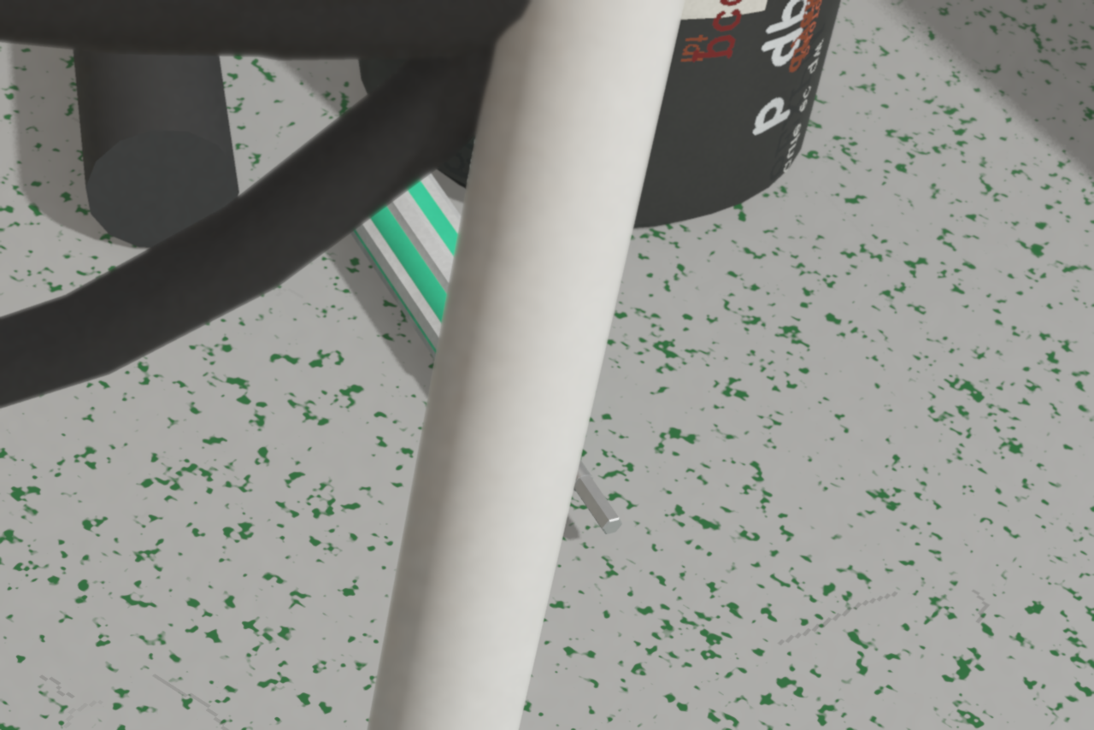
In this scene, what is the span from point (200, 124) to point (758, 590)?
11.8cm

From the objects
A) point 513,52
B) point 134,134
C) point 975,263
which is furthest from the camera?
point 975,263

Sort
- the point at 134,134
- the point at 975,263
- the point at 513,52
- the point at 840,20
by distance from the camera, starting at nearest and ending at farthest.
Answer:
the point at 513,52, the point at 134,134, the point at 975,263, the point at 840,20

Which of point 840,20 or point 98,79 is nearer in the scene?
point 98,79

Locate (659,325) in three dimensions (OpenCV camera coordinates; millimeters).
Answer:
(19, -7, 549)

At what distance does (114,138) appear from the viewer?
0.53 meters

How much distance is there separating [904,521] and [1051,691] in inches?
1.55

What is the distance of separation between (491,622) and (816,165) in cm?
34.3

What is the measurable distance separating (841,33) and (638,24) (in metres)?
0.41

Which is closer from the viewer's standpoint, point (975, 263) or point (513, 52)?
point (513, 52)

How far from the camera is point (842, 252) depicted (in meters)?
0.57

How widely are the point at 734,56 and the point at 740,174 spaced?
1.11 inches

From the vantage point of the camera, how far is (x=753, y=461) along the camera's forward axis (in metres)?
0.53

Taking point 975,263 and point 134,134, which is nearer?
point 134,134

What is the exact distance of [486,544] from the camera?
25.0cm

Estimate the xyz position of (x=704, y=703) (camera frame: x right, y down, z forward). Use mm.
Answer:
(23, 50, 484)

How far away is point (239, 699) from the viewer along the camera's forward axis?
47.0 centimetres

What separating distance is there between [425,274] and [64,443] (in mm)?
65

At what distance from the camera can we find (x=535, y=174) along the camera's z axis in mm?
227

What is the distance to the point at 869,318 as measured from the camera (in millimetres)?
559

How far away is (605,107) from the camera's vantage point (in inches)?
8.78

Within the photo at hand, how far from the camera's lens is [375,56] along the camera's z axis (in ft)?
0.76

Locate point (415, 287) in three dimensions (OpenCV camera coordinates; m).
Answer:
(-0.021, -0.012, 0.528)
